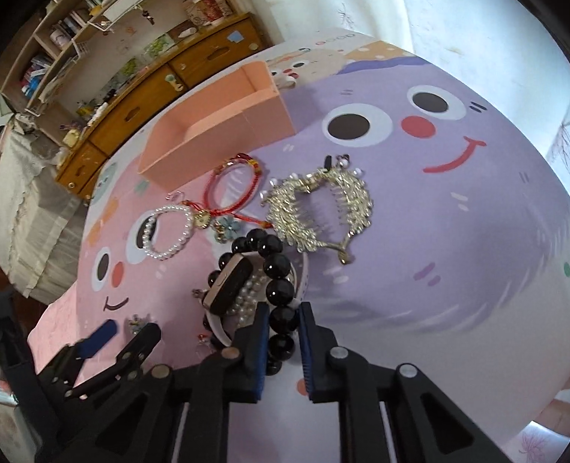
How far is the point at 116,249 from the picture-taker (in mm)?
251

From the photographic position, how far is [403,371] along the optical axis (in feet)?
0.20

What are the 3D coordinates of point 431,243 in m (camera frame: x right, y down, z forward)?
(0.096, 0.006, 0.128)

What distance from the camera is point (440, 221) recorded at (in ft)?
0.43

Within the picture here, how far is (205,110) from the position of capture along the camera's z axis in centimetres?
28.5

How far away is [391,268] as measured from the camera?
132 millimetres

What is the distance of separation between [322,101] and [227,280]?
0.21 m

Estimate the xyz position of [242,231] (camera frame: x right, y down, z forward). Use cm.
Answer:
(-3.4, 0.0, 18.2)

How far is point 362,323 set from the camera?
0.407ft

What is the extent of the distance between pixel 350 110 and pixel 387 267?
162mm

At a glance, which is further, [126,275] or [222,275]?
[126,275]

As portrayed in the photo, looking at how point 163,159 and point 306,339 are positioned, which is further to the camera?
point 163,159

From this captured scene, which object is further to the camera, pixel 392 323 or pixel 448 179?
pixel 448 179

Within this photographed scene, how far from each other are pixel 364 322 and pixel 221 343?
9.1 centimetres

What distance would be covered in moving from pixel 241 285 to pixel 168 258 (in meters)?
0.10

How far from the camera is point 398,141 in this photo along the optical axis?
0.553ft

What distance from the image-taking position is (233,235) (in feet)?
0.59
